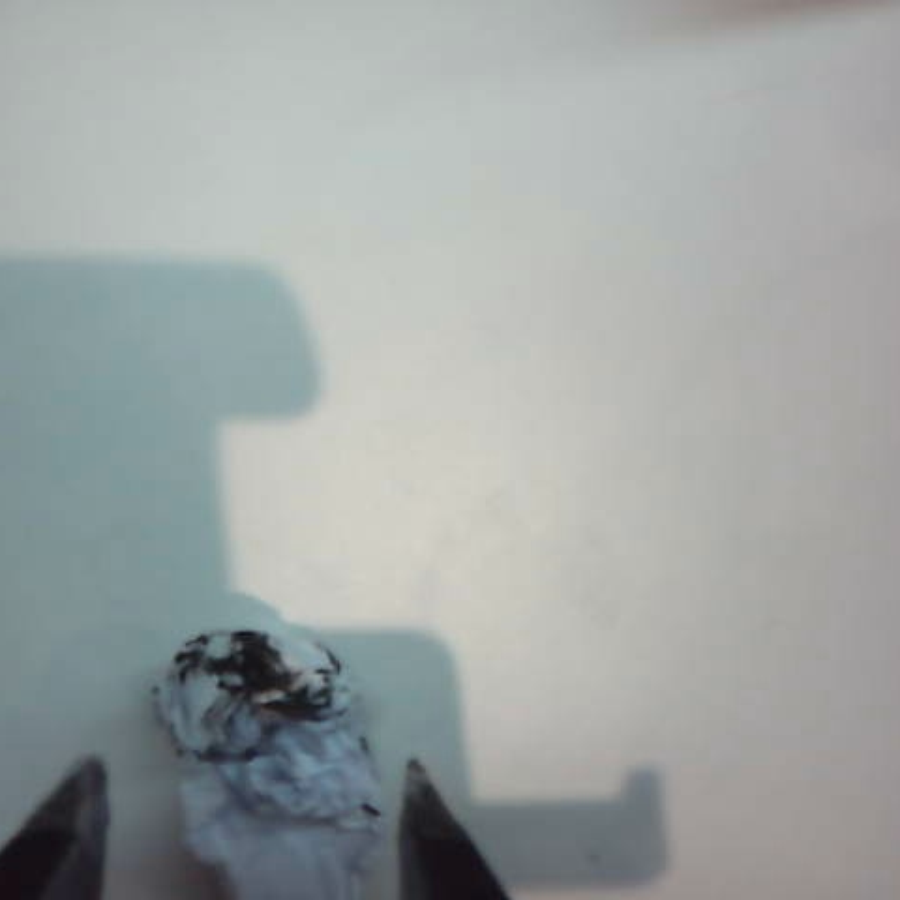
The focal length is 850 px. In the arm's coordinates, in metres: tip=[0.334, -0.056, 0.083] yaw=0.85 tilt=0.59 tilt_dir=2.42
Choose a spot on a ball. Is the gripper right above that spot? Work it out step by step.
Ball: pixel (267, 722)
Going straight down, the gripper lands at: (273, 723)
Error right in the picture ~ -0.001 m
Error up in the picture ~ -0.001 m
Picture right, in the arm's axes = (cos(yaw), sin(yaw)) = (cos(0.85), sin(0.85)) = (0.660, 0.751)
Picture up, in the arm's axes = (-sin(yaw), cos(yaw)) = (-0.751, 0.660)
Move = error right * picture right + error up * picture up = -0.001 * (0.660, 0.751) + (-0.001) * (-0.751, 0.660) = (0.000, -0.001) m
Target = tip + move = (0.334, -0.056) + (0.000, -0.001) = (0.334, -0.057) m
Length of the move = sqrt(0.000**2 + (-0.001)**2) = 0.001 m
Lined up (within 0.02 m)? 0.001 < 0.02, so yes
